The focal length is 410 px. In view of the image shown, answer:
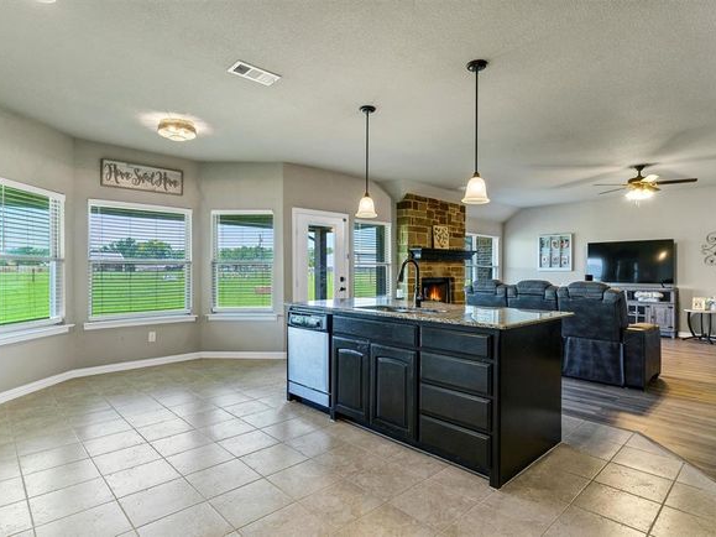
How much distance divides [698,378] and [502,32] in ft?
14.6

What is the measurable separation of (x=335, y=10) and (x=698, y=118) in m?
3.66

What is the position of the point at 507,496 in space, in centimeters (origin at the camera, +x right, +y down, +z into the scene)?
(82, 125, 222)

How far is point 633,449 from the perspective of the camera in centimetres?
275

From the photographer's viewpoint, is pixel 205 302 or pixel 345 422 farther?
pixel 205 302

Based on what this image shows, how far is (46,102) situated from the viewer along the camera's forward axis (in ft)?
12.0

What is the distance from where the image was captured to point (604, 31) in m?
2.44

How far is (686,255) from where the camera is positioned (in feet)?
24.0

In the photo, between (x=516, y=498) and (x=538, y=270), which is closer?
(x=516, y=498)

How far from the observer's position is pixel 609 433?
3025mm

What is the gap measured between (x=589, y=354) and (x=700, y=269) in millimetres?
4706

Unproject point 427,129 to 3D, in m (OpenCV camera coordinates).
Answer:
(0.72, -1.45, 4.24)

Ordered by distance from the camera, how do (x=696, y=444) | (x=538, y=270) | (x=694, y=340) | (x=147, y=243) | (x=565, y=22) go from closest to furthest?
1. (x=565, y=22)
2. (x=696, y=444)
3. (x=147, y=243)
4. (x=694, y=340)
5. (x=538, y=270)

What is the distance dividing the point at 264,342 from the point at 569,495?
4136 millimetres

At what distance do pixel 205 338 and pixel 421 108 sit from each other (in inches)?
159

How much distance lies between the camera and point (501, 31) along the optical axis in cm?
245

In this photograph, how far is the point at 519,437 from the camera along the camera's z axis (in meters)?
2.46

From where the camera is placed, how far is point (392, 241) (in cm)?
691

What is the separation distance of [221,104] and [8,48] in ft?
4.67

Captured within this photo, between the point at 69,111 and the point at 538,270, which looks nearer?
the point at 69,111

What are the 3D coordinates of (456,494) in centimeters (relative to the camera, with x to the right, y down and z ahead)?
(55, 125, 225)

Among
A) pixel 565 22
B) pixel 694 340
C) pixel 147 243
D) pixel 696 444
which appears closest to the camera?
pixel 565 22

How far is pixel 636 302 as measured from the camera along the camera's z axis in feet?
24.4
